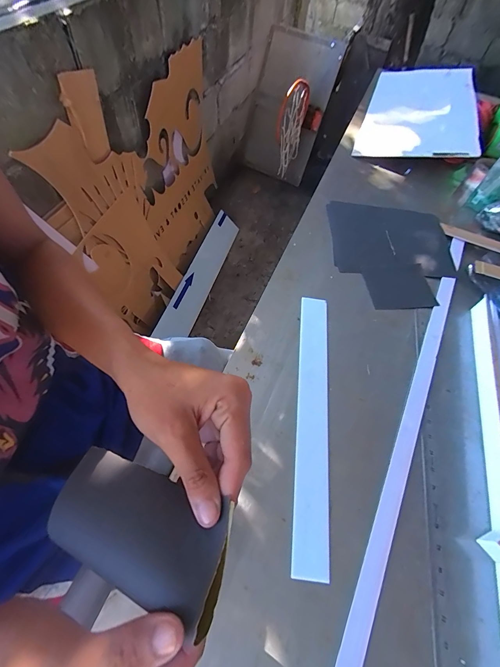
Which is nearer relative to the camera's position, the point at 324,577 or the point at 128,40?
the point at 324,577

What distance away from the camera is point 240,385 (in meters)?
0.206

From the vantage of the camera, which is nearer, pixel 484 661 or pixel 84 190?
pixel 484 661

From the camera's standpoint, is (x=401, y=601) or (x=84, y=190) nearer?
(x=401, y=601)

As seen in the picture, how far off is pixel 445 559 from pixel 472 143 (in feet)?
3.607

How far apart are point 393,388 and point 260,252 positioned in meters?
1.400

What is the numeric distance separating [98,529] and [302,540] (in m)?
0.325

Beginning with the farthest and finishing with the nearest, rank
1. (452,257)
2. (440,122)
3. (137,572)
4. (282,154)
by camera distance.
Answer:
(282,154)
(440,122)
(452,257)
(137,572)

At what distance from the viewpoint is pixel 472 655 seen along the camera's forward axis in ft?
1.242

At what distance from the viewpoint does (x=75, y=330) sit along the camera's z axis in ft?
0.957

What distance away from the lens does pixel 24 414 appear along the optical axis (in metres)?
0.300

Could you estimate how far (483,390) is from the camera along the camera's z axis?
0.562 meters

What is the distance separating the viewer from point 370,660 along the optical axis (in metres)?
0.395

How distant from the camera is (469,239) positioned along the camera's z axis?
2.514ft

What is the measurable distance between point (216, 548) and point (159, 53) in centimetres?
153.1

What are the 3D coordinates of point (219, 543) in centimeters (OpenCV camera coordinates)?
(-1.7, 11.6, 17.2)

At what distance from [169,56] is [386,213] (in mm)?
1068

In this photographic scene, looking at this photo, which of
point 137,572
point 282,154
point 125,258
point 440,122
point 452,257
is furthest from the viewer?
point 282,154

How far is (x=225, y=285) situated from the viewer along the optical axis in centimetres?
155.9

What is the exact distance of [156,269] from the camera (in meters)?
1.393

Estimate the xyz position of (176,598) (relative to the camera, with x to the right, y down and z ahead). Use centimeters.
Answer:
(-3.7, 13.4, 15.8)

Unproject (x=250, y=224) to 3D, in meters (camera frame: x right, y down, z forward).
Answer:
(0.006, -0.680, 1.936)

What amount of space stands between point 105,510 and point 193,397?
0.089m
